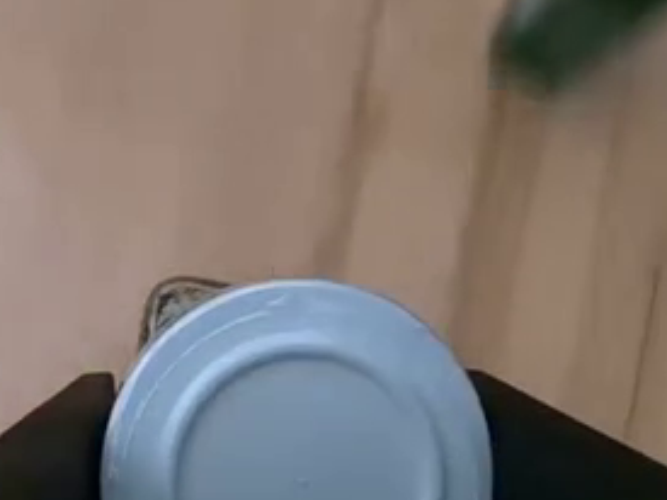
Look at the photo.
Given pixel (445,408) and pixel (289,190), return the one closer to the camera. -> pixel (445,408)
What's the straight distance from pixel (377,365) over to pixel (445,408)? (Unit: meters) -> 0.010m
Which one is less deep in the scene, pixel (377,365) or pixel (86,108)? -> pixel (377,365)
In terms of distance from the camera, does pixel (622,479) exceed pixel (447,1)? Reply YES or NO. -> NO
